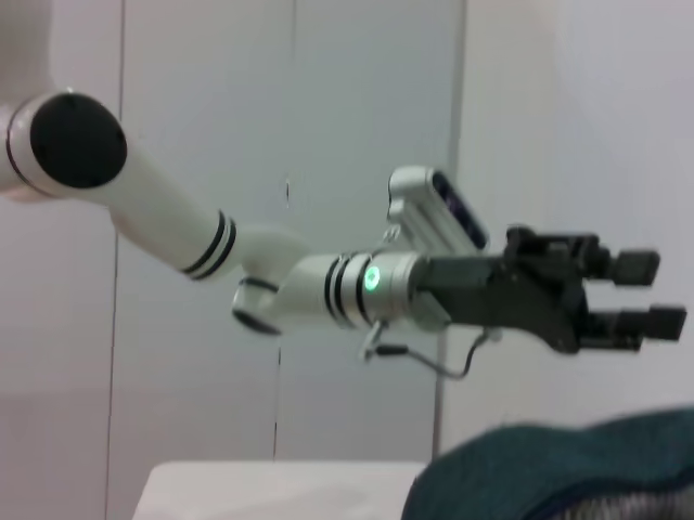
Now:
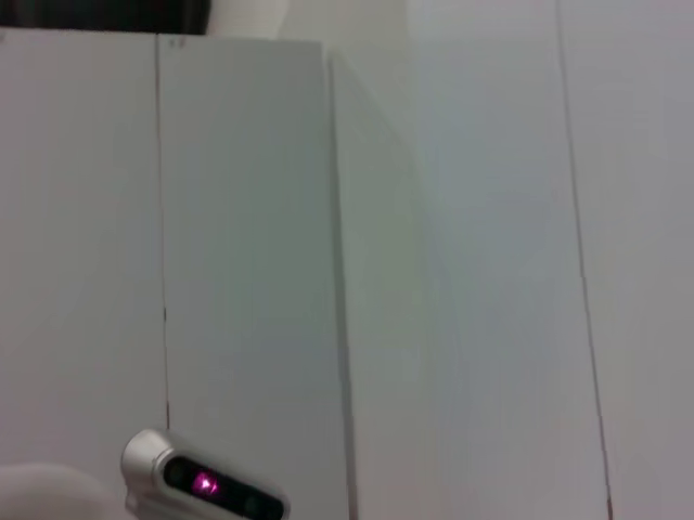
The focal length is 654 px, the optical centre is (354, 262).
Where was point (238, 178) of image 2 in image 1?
[366, 56]
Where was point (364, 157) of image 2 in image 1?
[498, 43]
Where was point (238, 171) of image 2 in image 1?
[367, 49]
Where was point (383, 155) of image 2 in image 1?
[520, 40]
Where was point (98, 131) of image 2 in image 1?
out of view
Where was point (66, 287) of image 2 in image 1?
[204, 145]
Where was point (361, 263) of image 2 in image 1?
[479, 149]
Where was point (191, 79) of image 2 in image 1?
out of view
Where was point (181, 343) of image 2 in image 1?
[300, 209]
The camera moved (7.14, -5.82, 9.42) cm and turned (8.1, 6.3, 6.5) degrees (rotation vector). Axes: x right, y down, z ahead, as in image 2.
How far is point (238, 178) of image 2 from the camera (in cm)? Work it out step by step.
In image 1: (366, 56)
Lens distortion: small
Corrected for the turn = (366, 56) rotated by (-8.1, -6.3, -6.5) degrees = (277, 157)
Shift in x = 277 - 238 = 39 px
Pixels from centre = 277 - 354 = -77 px
Depth = (focal length · move right - pixels from centre · move ahead) / shift = (654 · 7.14 - (-77) · 9.42) / 39 = (4669.56 - (-725.34)) / 39 = 5394.9 / 39 = 138.3 cm
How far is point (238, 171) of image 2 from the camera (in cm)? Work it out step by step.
In image 1: (367, 49)
Lens distortion: small
Corrected for the turn = (367, 49) rotated by (-8.1, -6.3, -6.5) degrees = (277, 150)
Shift in x = 277 - 238 = 39 px
Pixels from centre = 277 - 354 = -77 px
Depth = (focal length · move right - pixels from centre · move ahead) / shift = (654 · 7.14 - (-77) · 9.42) / 39 = (4669.56 - (-725.34)) / 39 = 5394.9 / 39 = 138.3 cm
